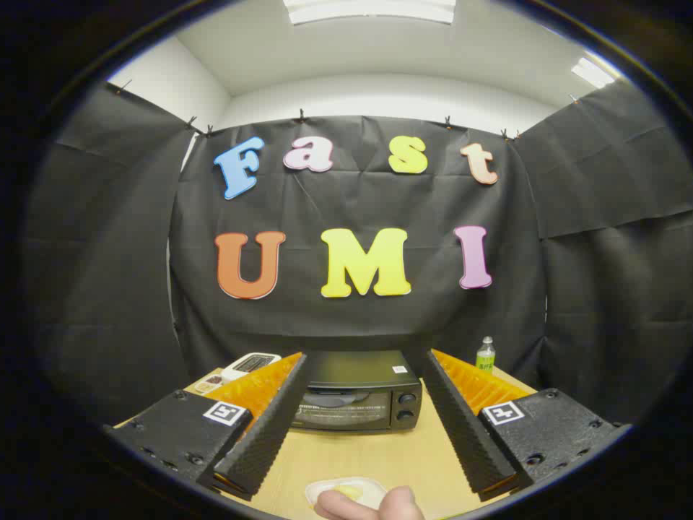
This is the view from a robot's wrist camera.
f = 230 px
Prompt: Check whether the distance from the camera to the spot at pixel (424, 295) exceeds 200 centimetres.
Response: no

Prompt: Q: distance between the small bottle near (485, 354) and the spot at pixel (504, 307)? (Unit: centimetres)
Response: 44.6 centimetres

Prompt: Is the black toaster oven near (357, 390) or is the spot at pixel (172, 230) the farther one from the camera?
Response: the spot at pixel (172, 230)

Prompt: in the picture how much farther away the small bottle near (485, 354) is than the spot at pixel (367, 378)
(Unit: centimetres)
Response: 9.4 centimetres

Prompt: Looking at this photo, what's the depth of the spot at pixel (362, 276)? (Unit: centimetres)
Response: 90.6 centimetres

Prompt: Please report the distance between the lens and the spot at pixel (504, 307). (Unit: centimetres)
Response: 86.5 centimetres

